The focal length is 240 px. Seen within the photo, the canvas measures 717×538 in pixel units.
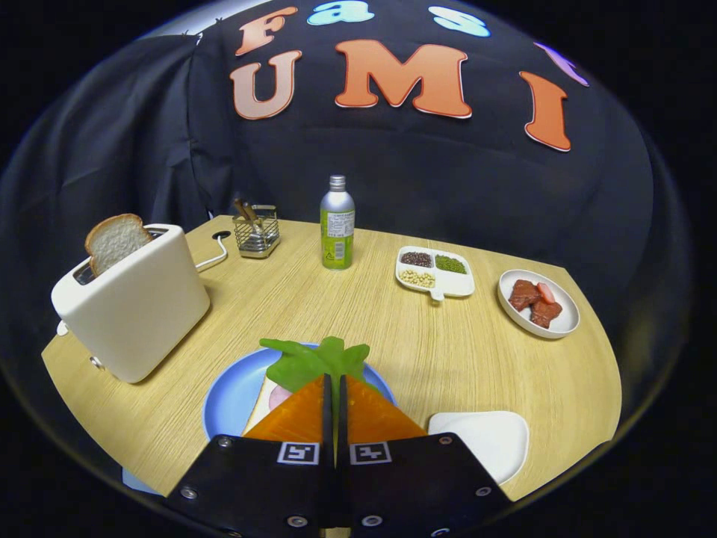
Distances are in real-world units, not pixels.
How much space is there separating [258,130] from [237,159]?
0.165 meters

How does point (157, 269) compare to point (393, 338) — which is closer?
point (157, 269)

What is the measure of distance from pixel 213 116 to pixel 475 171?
3.068ft

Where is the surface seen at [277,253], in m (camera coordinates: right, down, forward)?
(-0.179, -0.040, 0.522)

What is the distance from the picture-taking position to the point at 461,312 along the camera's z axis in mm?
390

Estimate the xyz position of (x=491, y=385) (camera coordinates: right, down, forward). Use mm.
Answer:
(183, 173, 258)

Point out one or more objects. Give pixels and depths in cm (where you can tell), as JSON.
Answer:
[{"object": "round blue plate", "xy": [225, 397], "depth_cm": 19.7}, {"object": "floppy green leafy greens", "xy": [315, 362]}]

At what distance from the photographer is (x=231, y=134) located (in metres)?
0.680

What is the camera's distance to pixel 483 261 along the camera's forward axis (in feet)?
1.819

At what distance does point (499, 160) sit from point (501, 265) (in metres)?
0.321

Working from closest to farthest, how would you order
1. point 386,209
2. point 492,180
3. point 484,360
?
point 484,360
point 492,180
point 386,209

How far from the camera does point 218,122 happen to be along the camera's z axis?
655mm

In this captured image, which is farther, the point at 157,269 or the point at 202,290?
the point at 202,290

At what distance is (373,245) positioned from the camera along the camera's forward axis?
58.7cm

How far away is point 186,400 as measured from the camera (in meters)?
0.193

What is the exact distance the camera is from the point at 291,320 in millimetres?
347

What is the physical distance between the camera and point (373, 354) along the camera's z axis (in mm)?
303

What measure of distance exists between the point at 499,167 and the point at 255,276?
0.669 m
